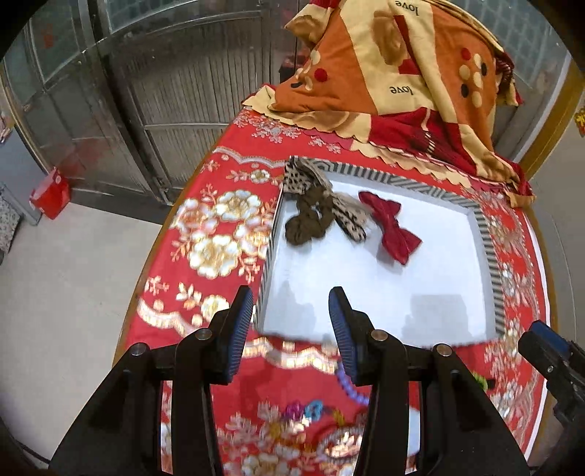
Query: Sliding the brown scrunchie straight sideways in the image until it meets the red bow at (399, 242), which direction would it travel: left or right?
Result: right
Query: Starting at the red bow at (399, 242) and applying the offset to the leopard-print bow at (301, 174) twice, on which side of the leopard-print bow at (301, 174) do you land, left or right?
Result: left
